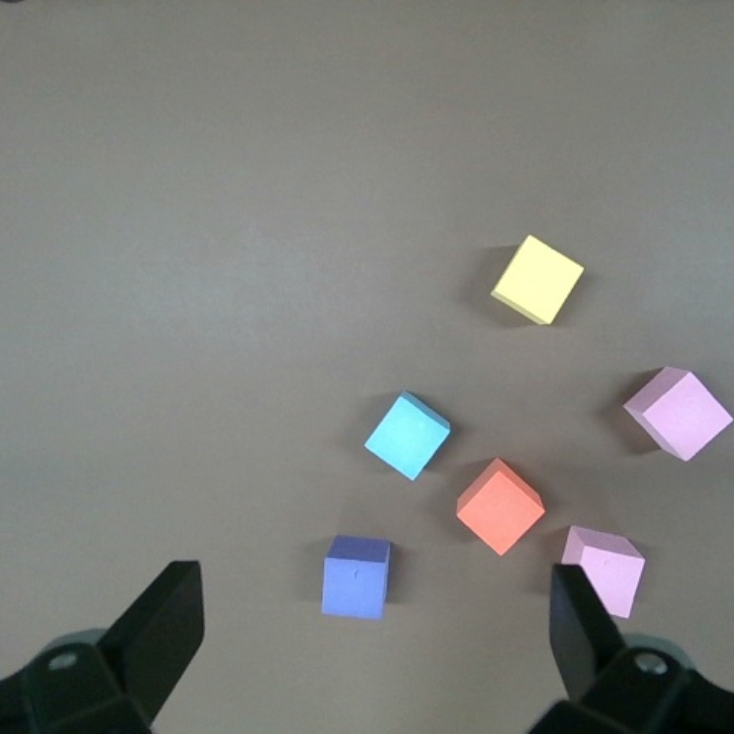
To put the orange block at pixel column 497, row 508 at the image centre by sliding the object itself, should it move left or right? left
Which half of the picture would contain the orange block at pixel column 497, row 508, right or left, after a flip that keeps the left and right edges where they are? right
